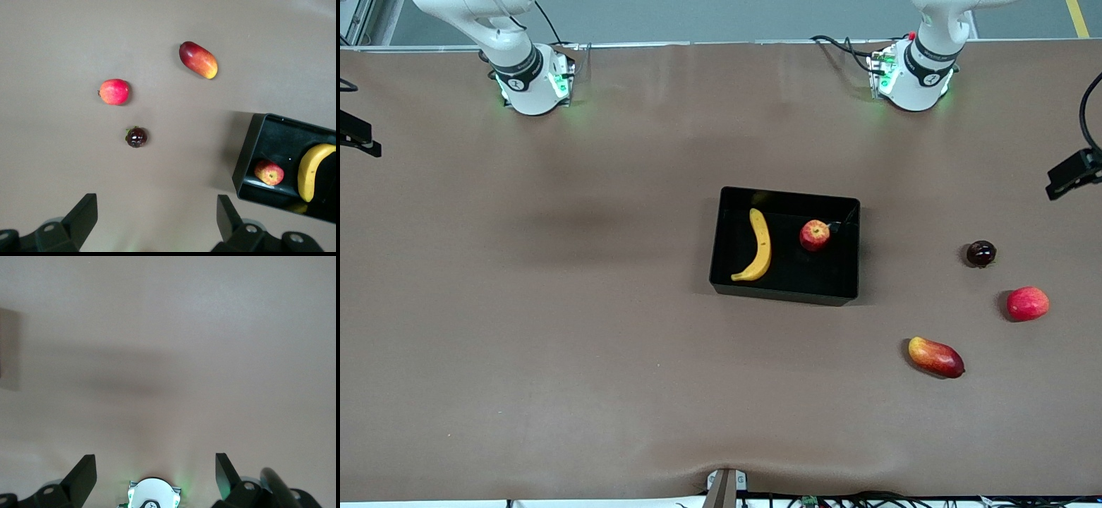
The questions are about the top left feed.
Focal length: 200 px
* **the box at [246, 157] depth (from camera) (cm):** 55.0
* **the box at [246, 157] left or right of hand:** right
